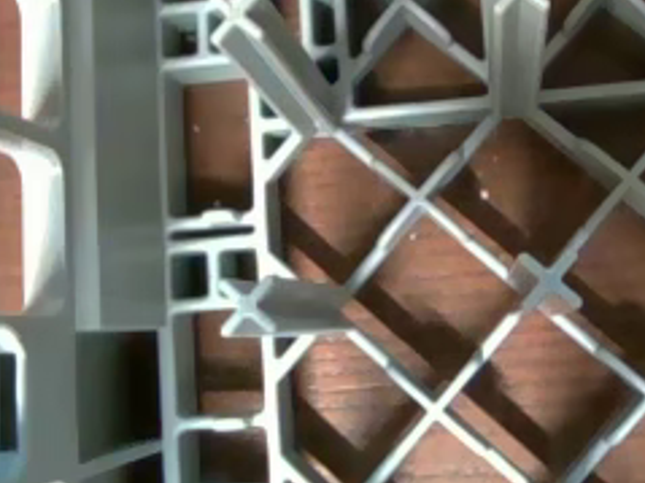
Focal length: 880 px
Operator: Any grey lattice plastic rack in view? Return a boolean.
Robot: True
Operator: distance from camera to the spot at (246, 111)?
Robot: 25.7 centimeters.
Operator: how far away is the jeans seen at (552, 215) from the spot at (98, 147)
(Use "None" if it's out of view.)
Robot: None
